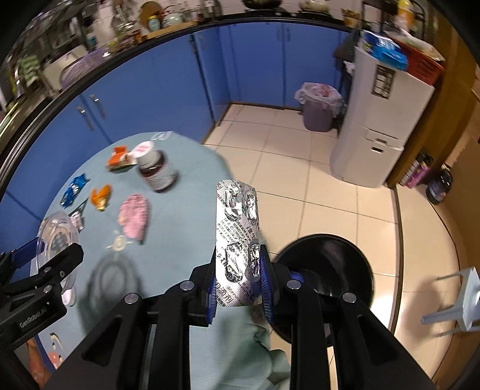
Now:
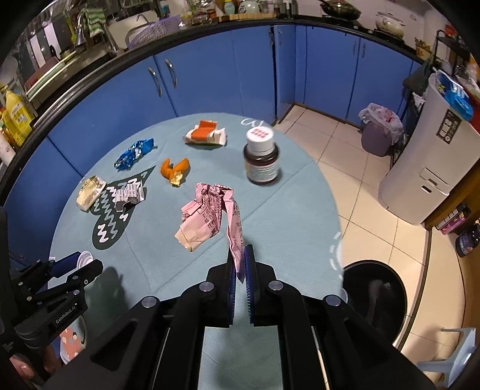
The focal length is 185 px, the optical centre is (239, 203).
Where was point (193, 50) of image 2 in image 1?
[115, 78]
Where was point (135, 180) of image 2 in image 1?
[76, 213]
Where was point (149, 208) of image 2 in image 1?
[87, 235]
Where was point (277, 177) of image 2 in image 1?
[175, 180]
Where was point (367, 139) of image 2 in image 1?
[308, 118]
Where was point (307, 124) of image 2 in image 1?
[246, 120]
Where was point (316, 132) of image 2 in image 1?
[256, 125]
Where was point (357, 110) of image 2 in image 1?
[293, 93]
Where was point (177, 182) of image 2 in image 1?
[102, 207]
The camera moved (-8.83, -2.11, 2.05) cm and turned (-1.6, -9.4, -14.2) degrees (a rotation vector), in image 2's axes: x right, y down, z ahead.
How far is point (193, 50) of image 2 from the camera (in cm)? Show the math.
Same point in image 1: (115, 78)
Lens distortion: too large to triangulate
Estimated depth ≈ 45.7 cm
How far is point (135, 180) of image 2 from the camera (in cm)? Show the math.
Same point in image 1: (76, 213)
Lens distortion: too large to triangulate
Estimated depth ≈ 28.7 cm
